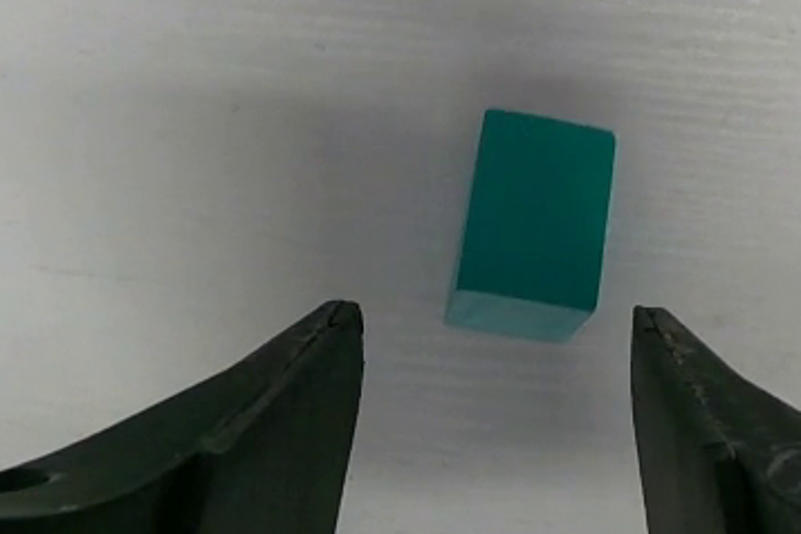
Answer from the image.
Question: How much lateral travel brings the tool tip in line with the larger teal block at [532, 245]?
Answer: right 0.3 inches

